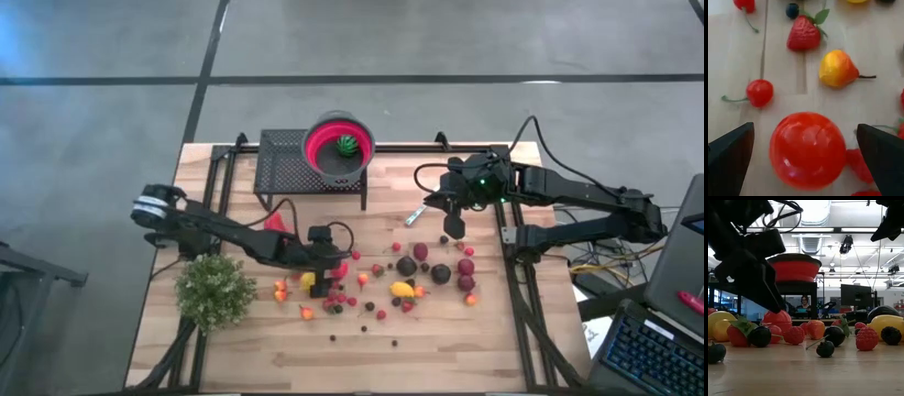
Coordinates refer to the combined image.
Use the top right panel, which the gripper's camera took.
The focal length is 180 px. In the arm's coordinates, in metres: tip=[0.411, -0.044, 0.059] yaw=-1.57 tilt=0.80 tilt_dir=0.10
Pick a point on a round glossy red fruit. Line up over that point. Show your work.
Round glossy red fruit: at (808, 149)
Going straight down, the gripper lands at: (806, 133)
Gap right in the picture ≈ 0.000 m
Gap up in the picture ≈ -0.011 m
Picture right, in the arm's axes = (cos(yaw), sin(yaw)) = (cos(-1.57), sin(-1.57)) = (0.001, -1.000)
Picture up, in the arm's axes = (-sin(yaw), cos(yaw)) = (1.000, 0.001)
Move = gap right × picture right + gap up × picture up = 0.000 × (0.001, -1.000) + (-0.011) × (1.000, 0.001) = (-0.011, 0.000) m
Target = tip + move = (0.411, -0.044) + (-0.011, 0.000) = (0.400, -0.044) m
Length of the move = √((-0.011)² + 0.000²) = 0.011 m
Lined up before the move (within 0.02 m)? 0.011 < 0.02, so yes
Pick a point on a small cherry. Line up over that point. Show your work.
Small cherry: at (760, 92)
Going straight down, the gripper lands at: (806, 133)
Gap right in the picture ≈ -0.039 m
Gap up in the picture ≈ 0.041 m
Picture right, in the arm's axes = (cos(yaw), sin(yaw)) = (cos(-1.57), sin(-1.57)) = (0.001, -1.000)
Picture up, in the arm's axes = (-sin(yaw), cos(yaw)) = (1.000, 0.001)
Move = gap right × picture right + gap up × picture up = -0.039 × (0.001, -1.000) + 0.041 × (1.000, 0.001) = (0.041, 0.039) m
Target = tip + move = (0.411, -0.044) + (0.041, 0.039) = (0.452, -0.005) m
Length of the move = √(0.041² + 0.039²) = 0.057 m
Lined up before the move (within 0.02 m)? 0.057 ≥ 0.02, so no
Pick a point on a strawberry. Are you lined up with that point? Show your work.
Strawberry: at (804, 35)
Going straight down, the gripper lands at: (806, 133)
Gap right in the picture ≈ 0.001 m
Gap up in the picture ≈ 0.092 m
Picture right, in the arm's axes = (cos(yaw), sin(yaw)) = (cos(-1.57), sin(-1.57)) = (0.001, -1.000)
Picture up, in the arm's axes = (-sin(yaw), cos(yaw)) = (1.000, 0.001)
Move = gap right × picture right + gap up × picture up = 0.001 × (0.001, -1.000) + 0.092 × (1.000, 0.001) = (0.092, -0.001) m
Target = tip + move = (0.411, -0.044) + (0.092, -0.001) = (0.503, -0.045) m
Length of the move = √(0.092² + (-0.001)²) = 0.092 m
Lined up (within 0.02 m)? 0.092 ≥ 0.02, so no
